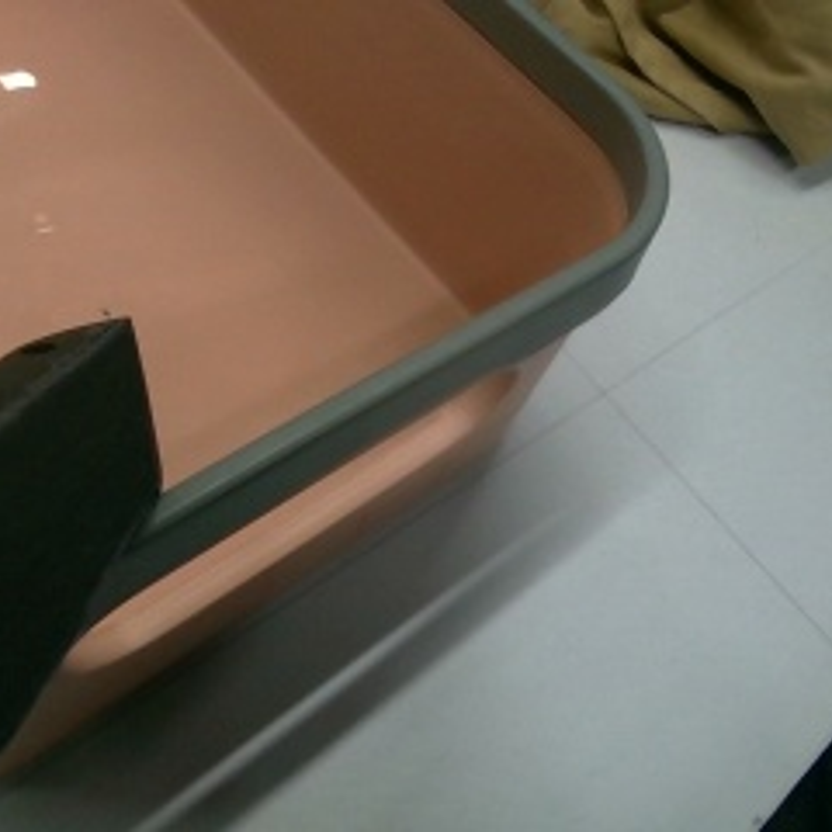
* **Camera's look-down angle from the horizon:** 60°
